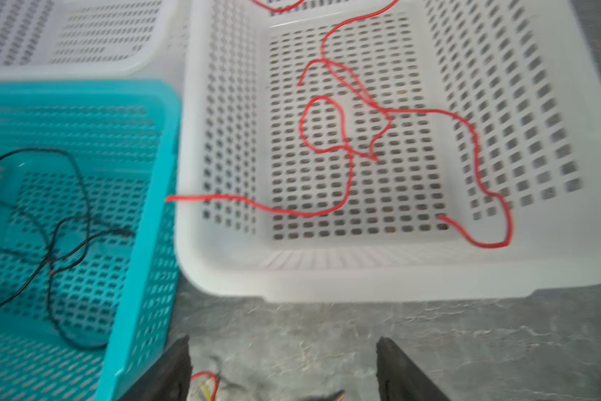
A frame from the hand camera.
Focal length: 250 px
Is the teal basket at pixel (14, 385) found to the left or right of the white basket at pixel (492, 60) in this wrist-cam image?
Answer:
Left
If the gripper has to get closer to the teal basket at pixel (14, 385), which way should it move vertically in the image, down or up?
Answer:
Down
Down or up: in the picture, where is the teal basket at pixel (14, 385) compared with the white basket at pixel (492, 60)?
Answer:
Down
